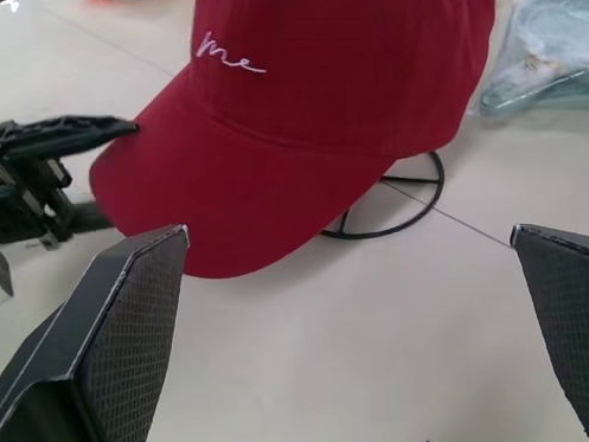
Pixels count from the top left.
distant one of the spot at column 305, row 226, the spot at column 134, row 262	The spot at column 305, row 226.
camera depth of the spot at column 518, row 6	39.3 cm.
depth excess of the spot at column 127, row 11 over the spot at column 89, row 337	58.0 cm.
depth of the spot at column 537, row 117	37.4 cm.
